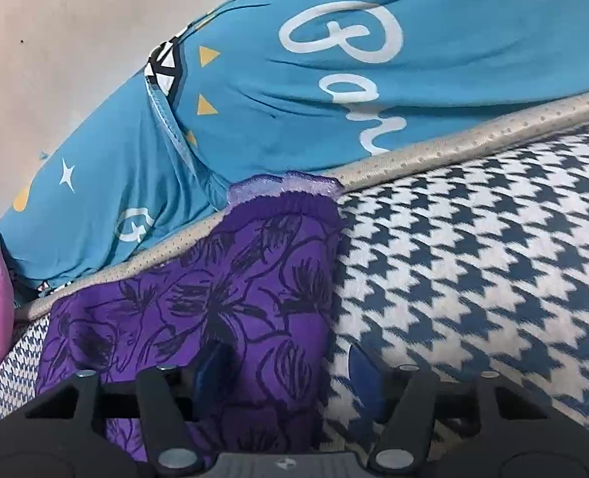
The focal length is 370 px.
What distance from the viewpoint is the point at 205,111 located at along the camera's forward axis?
0.988 feet

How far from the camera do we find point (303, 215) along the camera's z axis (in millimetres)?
201

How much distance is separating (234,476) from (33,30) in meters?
0.57

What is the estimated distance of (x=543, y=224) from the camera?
0.16m

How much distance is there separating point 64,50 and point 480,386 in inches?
21.59

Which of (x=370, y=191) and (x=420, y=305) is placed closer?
(x=420, y=305)

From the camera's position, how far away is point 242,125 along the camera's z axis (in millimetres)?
296

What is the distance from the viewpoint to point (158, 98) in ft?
1.01

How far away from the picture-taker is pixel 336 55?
9.63 inches

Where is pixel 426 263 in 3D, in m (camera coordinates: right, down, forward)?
(0.069, 0.012, 0.184)

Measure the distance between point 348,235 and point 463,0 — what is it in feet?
0.61

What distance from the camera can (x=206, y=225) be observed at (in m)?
0.33

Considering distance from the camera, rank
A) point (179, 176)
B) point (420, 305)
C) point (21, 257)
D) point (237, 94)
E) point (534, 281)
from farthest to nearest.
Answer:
1. point (21, 257)
2. point (179, 176)
3. point (237, 94)
4. point (420, 305)
5. point (534, 281)

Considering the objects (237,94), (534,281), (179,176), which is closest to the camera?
(534,281)

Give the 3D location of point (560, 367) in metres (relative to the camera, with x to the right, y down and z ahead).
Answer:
(0.103, 0.047, 0.110)

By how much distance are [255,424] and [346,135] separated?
0.707 feet

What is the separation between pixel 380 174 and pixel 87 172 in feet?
1.09

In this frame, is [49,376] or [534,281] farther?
[49,376]

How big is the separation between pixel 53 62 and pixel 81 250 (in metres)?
0.28

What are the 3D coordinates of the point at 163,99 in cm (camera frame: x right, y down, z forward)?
(-11.7, -12.8, 30.3)

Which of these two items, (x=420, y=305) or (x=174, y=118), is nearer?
(x=420, y=305)

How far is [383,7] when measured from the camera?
0.22 meters

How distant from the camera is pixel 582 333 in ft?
0.37
